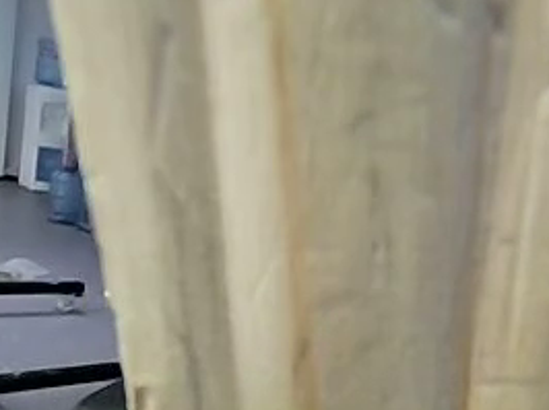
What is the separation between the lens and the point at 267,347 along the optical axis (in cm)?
5.6

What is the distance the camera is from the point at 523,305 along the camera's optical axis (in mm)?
51

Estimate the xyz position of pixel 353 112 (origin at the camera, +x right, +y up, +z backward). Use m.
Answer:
(0.006, 0.007, -0.048)

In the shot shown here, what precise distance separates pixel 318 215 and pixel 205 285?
0.49 inches

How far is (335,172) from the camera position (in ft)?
0.164

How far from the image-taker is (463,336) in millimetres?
53

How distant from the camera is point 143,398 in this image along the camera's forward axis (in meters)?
0.061

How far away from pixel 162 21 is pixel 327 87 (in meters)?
0.013

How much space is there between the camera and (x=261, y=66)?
0.160 feet

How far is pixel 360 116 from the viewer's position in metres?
0.048

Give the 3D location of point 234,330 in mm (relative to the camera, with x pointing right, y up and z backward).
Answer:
(-4, -11, -56)

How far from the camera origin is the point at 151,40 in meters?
0.051

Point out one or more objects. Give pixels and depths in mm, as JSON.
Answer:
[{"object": "leg", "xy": [372, 272], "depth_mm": 52}]
